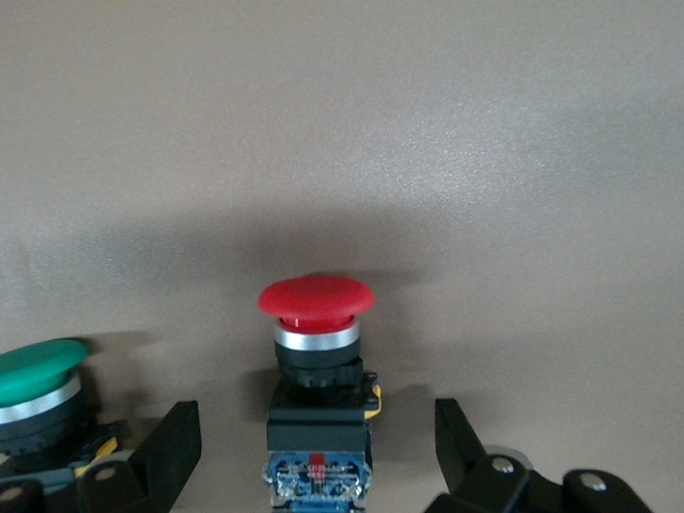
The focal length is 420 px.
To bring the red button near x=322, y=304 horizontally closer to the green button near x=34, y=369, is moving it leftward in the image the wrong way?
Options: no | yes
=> no
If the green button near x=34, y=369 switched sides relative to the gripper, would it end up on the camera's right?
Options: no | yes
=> yes
